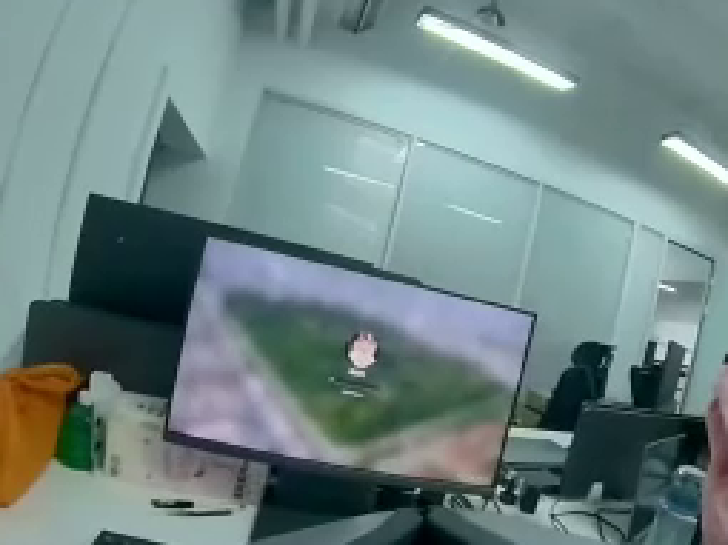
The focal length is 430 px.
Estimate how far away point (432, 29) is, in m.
2.471
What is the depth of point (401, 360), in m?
0.656
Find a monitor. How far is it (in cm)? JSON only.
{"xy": [355, 375], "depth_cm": 64.2}
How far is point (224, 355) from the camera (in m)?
0.599
